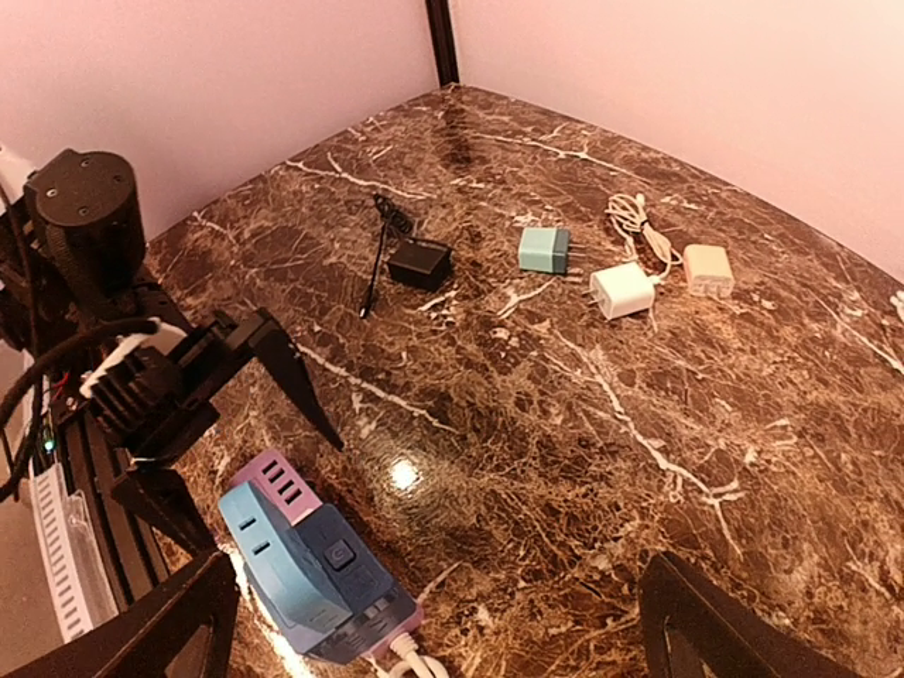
Question: Tell me: does a rightward step of the gripper take it toward the light blue plug block at (290, 578)?
(A) No
(B) Yes
Answer: (A) No

Question: To place the adapter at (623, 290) at the light blue plug block at (290, 578), which direction across the image would it travel, left or right?
(A) right
(B) left
Answer: (B) left

Question: Moving the adapter so it sits at the light blue plug block at (290, 578): farther from the camera, or closer to the camera?
(A) closer
(B) farther
Answer: (A) closer

